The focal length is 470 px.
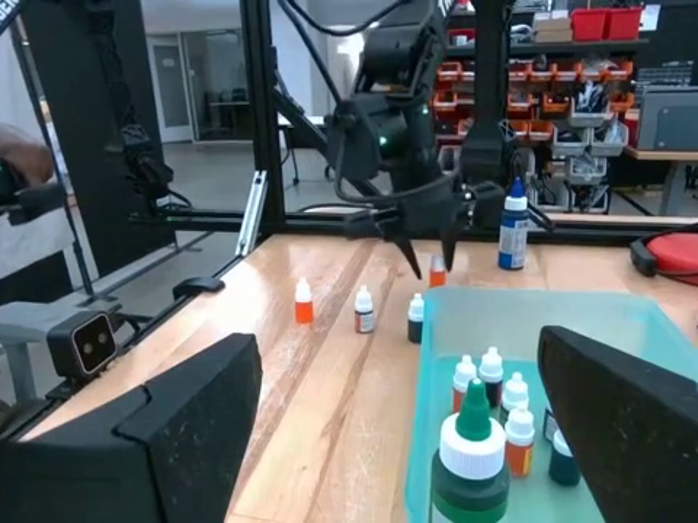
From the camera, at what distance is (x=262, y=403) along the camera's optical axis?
14.88 inches

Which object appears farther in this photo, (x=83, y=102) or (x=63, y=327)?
(x=83, y=102)

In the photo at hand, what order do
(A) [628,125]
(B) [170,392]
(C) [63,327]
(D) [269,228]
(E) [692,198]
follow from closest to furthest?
(B) [170,392], (C) [63,327], (D) [269,228], (A) [628,125], (E) [692,198]

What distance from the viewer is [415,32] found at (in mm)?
440

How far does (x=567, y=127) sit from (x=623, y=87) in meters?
0.250

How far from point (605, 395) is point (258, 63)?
2.411ft

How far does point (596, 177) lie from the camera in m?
2.004

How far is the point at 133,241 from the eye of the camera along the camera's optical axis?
2.813m

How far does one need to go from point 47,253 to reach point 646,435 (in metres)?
2.666

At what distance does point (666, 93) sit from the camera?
72.49 inches

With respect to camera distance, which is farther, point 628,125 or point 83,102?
point 83,102

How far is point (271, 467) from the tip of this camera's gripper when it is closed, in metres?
0.244

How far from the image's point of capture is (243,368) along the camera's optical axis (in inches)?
3.50

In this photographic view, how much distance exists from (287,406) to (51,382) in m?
0.228

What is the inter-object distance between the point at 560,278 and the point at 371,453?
384 mm

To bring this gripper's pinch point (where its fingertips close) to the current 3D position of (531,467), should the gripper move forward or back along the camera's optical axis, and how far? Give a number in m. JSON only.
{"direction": "forward", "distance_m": 0.194}

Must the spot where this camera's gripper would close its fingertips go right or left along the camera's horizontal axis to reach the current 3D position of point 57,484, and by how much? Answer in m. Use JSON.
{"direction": "left", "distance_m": 0.039}

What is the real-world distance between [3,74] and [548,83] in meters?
2.297

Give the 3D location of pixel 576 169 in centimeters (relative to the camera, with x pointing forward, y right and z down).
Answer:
(202.0, 98.4, -39.9)

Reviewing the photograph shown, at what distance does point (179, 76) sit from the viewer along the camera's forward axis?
14.293 feet

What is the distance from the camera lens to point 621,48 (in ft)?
5.854

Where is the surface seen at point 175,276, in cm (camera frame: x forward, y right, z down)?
(282.7, -103.7, 9.1)

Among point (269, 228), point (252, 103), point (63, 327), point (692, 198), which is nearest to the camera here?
point (63, 327)

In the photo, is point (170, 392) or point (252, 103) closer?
point (170, 392)

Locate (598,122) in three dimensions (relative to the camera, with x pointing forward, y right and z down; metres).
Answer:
(1.909, 1.021, -0.568)

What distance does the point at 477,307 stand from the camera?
0.409 meters

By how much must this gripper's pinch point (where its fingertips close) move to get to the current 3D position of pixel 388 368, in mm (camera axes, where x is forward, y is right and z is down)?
(309, 24, 76)
